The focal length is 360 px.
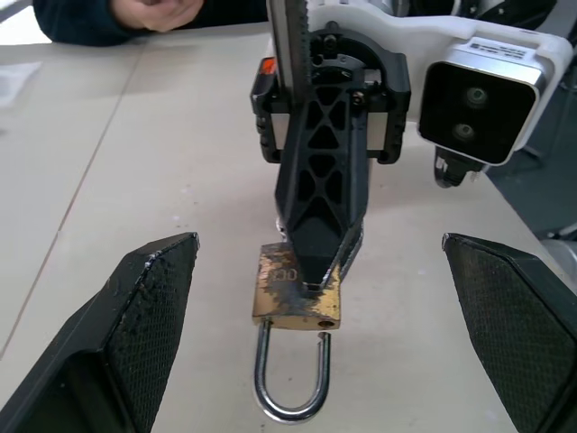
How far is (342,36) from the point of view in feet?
0.441

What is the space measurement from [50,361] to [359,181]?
3.47 inches

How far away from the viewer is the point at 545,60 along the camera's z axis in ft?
0.404

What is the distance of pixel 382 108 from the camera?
13.2 cm

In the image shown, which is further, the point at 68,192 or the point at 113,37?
the point at 113,37

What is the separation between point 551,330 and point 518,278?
12mm

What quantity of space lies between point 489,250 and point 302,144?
6.2 centimetres

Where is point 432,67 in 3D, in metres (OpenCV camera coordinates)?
(0.055, -0.058, 0.135)

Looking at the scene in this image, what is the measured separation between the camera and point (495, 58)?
0.418 ft

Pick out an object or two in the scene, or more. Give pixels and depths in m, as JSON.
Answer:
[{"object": "brass padlock", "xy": [297, 293], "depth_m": 0.100}]

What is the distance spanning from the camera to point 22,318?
238 millimetres

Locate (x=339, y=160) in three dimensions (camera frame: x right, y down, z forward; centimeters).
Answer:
(1.6, -1.8, 11.0)

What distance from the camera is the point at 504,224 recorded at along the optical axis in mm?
282

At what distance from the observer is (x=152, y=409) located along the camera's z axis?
0.228ft

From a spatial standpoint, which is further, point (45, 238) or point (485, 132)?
point (45, 238)

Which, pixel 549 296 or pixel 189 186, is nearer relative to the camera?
pixel 549 296

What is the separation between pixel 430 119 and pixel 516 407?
4.40 inches

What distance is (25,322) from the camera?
0.236 metres
